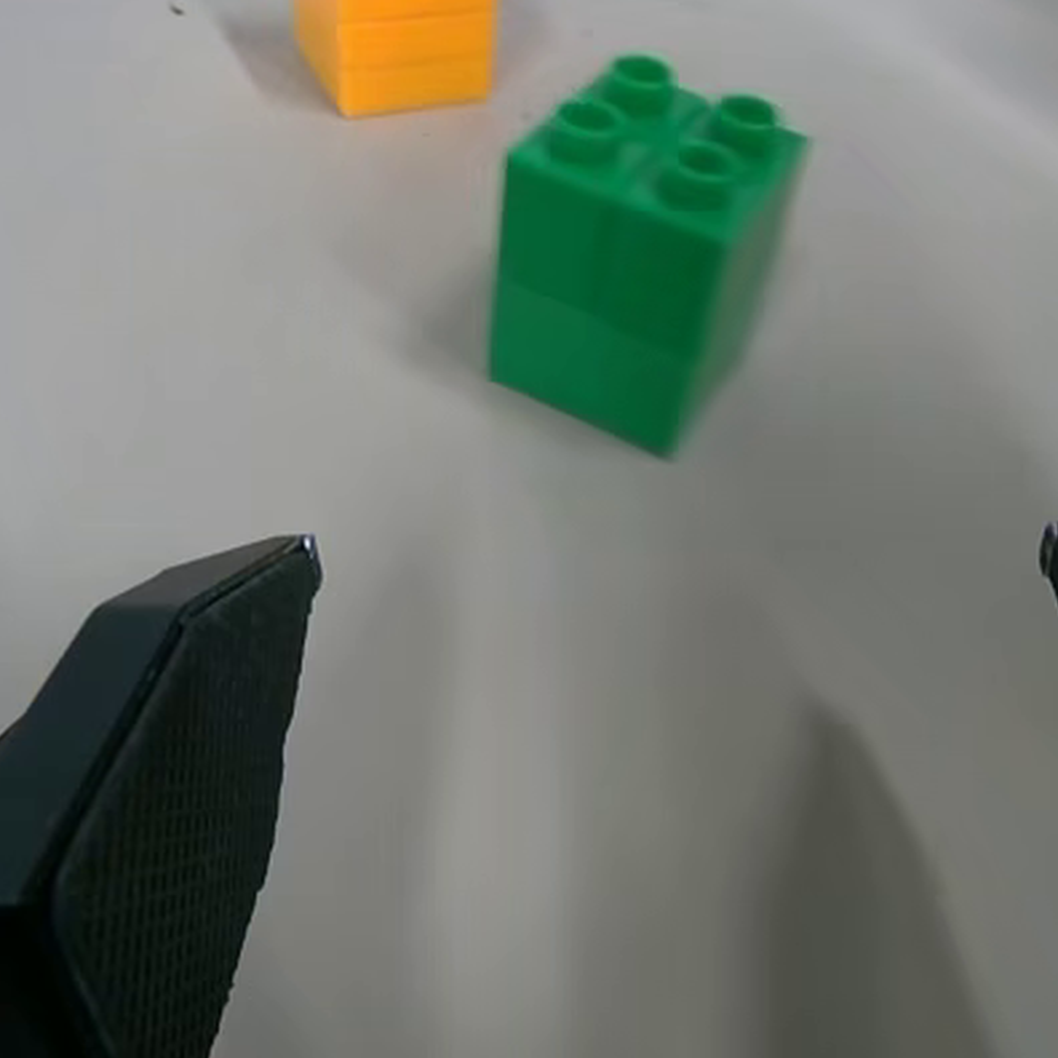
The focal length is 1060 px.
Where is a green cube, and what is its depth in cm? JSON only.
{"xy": [647, 244], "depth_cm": 13.4}
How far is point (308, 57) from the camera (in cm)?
21.3
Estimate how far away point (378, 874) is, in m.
0.105
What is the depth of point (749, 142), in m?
0.142
